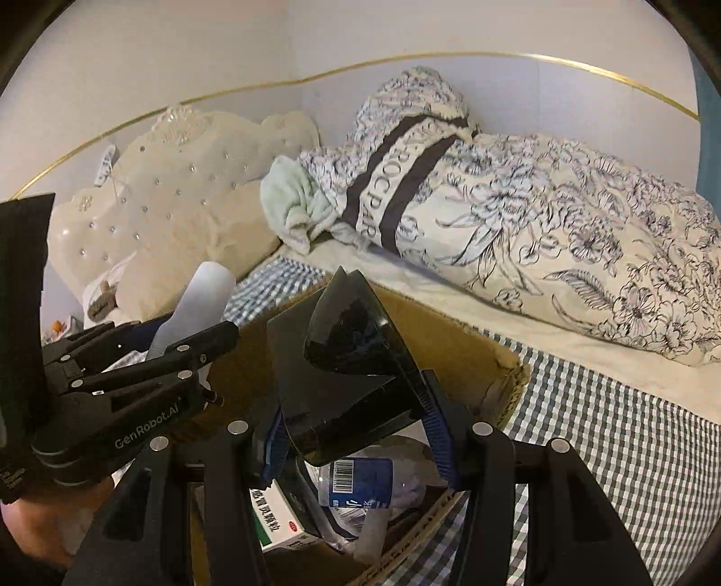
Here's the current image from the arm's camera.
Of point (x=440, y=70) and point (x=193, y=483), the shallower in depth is point (x=193, y=483).
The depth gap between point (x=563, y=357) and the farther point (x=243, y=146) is 819 millimeters.
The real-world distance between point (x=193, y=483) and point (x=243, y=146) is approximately 1485 millimeters.
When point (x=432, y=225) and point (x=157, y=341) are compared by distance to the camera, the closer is point (x=157, y=341).
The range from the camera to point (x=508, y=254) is 386 millimeters.
